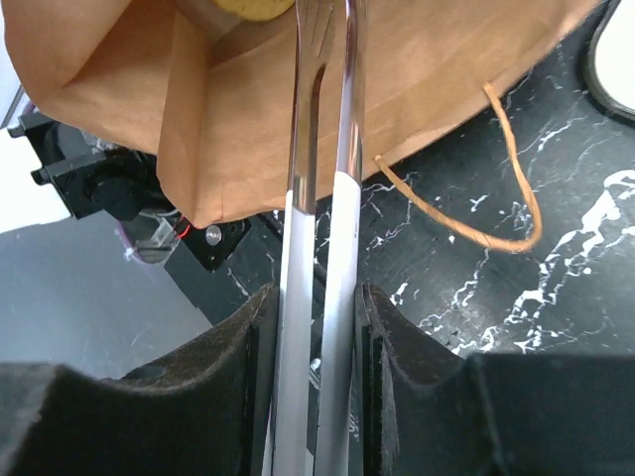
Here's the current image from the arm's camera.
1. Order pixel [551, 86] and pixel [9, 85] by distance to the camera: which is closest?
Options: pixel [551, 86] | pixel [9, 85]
pixel [551, 86]
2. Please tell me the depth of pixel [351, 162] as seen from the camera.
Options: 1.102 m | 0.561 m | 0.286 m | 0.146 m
0.146 m
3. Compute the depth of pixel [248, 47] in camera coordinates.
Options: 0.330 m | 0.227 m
0.330 m
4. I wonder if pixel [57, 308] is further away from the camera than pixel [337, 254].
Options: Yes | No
Yes
